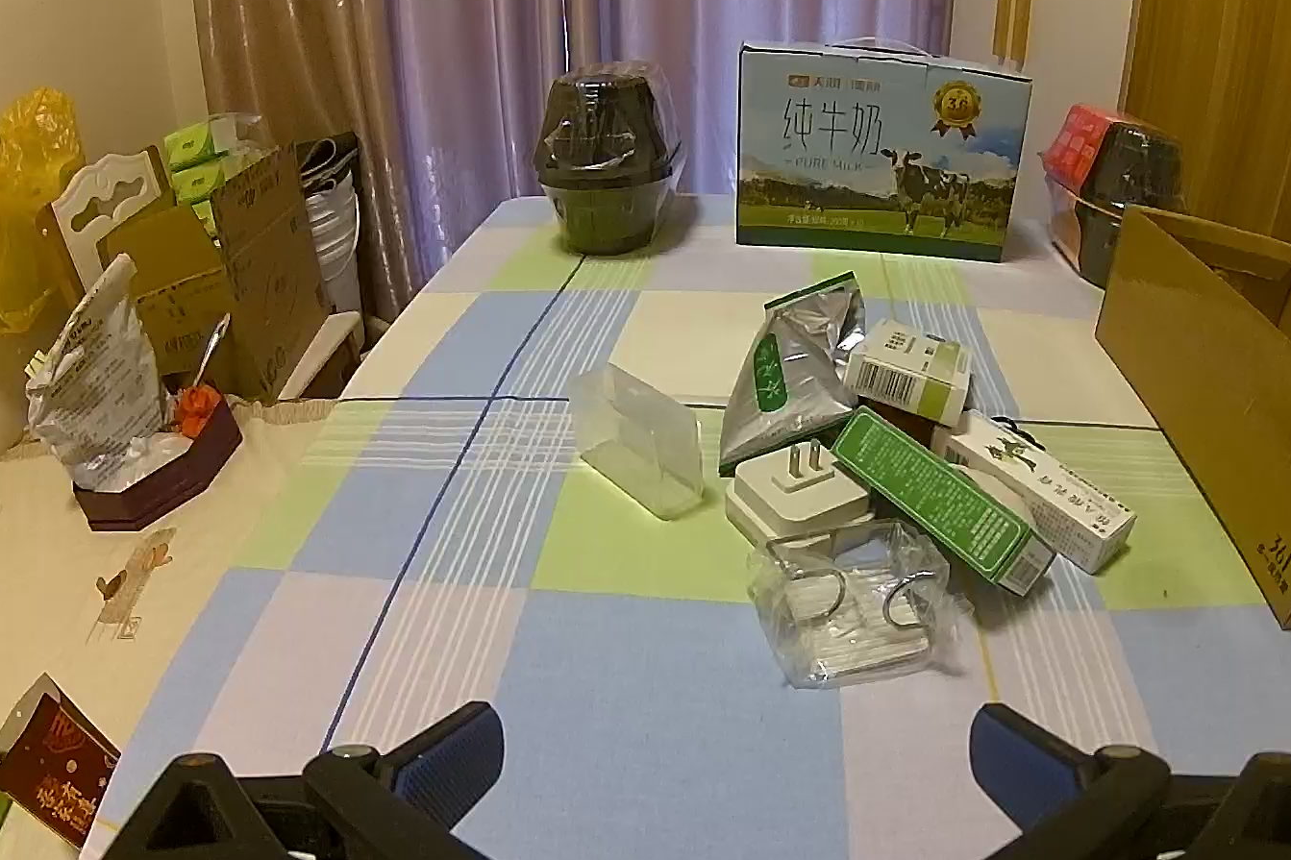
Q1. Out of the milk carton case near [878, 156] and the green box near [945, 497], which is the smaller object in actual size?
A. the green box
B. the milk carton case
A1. A

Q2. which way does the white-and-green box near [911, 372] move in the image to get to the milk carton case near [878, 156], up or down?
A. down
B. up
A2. B

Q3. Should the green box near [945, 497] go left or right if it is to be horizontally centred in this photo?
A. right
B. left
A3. B

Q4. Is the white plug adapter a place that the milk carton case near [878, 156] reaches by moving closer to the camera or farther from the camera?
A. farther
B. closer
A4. B

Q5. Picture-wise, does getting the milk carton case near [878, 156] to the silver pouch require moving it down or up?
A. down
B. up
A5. A

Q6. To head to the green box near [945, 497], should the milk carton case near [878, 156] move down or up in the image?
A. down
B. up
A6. A

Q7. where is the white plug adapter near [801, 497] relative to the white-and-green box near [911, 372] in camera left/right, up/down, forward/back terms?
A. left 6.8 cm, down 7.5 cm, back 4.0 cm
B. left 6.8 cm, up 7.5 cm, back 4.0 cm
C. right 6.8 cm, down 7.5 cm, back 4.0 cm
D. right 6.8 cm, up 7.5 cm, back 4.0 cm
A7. A

